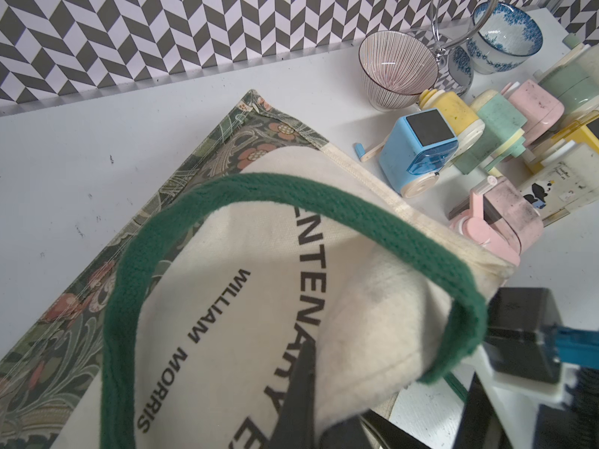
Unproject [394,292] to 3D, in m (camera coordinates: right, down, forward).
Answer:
(0.030, 0.020, 0.079)

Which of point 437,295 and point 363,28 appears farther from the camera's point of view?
point 363,28

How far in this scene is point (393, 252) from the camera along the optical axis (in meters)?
0.085

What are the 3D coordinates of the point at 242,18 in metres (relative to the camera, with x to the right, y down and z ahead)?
(-0.087, -0.293, 0.393)

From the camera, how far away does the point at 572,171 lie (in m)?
0.322

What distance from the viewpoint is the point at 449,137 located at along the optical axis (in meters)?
0.289

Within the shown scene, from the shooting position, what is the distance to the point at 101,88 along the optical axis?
393mm

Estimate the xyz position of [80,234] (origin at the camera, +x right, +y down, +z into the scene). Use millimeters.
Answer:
(-263, 12, 296)

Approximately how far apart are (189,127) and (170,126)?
28 mm

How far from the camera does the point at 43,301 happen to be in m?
0.259

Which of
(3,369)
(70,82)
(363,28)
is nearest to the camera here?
(3,369)

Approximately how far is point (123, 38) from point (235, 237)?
39.5 cm

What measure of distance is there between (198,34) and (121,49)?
111 mm

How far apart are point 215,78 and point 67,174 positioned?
10.01 inches

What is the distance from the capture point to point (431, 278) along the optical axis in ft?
0.260

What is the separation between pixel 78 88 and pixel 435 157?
51.3 centimetres

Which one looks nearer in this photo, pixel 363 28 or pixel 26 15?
pixel 26 15

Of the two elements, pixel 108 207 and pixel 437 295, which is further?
pixel 108 207

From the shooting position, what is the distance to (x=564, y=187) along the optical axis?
0.330 m

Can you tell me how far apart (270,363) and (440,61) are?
52.1 cm

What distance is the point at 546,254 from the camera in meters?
0.367

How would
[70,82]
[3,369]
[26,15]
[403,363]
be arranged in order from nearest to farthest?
1. [403,363]
2. [3,369]
3. [26,15]
4. [70,82]

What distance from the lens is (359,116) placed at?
16.80 inches
